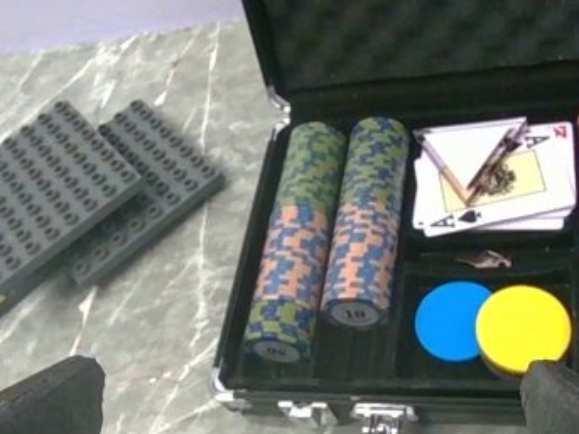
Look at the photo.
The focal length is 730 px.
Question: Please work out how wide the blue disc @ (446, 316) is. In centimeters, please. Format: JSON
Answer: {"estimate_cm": 3.4}

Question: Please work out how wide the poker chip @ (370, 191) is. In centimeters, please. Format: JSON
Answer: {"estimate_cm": 3.7}

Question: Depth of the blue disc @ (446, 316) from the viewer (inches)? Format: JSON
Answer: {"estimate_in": 16.6}

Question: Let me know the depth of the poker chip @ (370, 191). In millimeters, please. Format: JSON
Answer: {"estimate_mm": 440}

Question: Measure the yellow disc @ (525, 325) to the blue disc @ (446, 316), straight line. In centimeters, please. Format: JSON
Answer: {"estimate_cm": 4.7}

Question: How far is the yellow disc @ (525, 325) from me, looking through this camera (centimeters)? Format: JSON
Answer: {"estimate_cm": 39.5}

